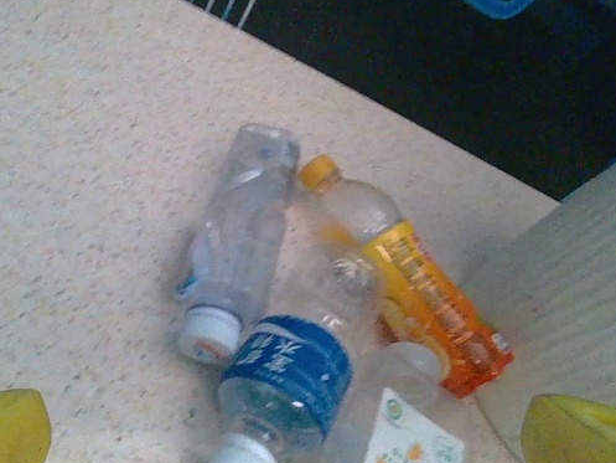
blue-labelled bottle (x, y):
<286, 375>
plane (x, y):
not in the image
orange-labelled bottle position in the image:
<426, 297>
